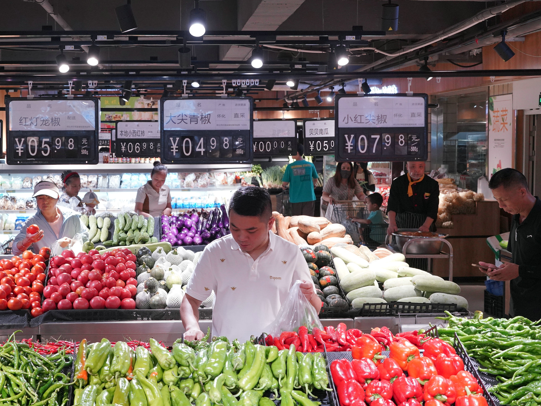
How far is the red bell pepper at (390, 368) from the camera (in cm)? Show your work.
Endpoints: (377, 364), (392, 382)
Actual size ≈ 10.1 cm
Size in pixels = √((392 - 377)² + (382 - 364)²) = 23 px
Focal length ≈ 640 px
Depth = focal length · actual size / size in pixels = 640 · 10.1 / 23 = 281.0 cm
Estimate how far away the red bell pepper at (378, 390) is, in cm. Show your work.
Endpoints: (365, 391), (392, 391)
Actual size ≈ 11.2 cm
Size in pixels = 392 - 365 = 27 px
Depth = focal length · actual size / size in pixels = 640 · 11.2 / 27 = 265.5 cm
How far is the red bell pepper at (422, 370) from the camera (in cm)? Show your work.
Endpoints: (409, 376), (431, 359)
Actual size ≈ 11.7 cm
Size in pixels = √((431 - 409)² + (376 - 359)²) = 28 px
Depth = focal length · actual size / size in pixels = 640 · 11.7 / 28 = 267.4 cm
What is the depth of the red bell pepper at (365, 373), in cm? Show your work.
Endpoints: (353, 371), (379, 371)
Actual size ≈ 10.7 cm
Size in pixels = 379 - 353 = 26 px
Depth = focal length · actual size / size in pixels = 640 · 10.7 / 26 = 263.4 cm
